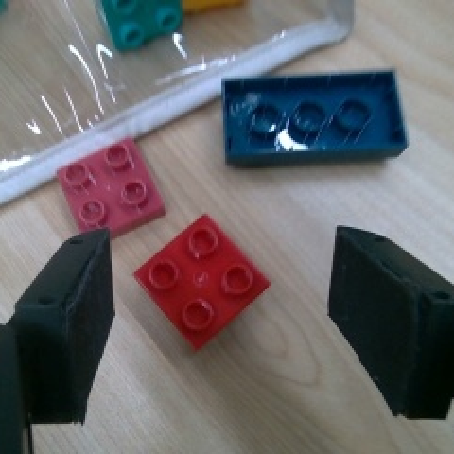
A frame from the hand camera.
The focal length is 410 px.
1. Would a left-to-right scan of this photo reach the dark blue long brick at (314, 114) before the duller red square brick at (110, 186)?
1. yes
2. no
2
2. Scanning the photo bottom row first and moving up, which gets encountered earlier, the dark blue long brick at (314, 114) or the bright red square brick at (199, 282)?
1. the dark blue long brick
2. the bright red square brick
2
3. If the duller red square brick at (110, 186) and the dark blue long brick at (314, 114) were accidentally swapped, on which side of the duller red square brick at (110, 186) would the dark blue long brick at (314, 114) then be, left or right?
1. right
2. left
2
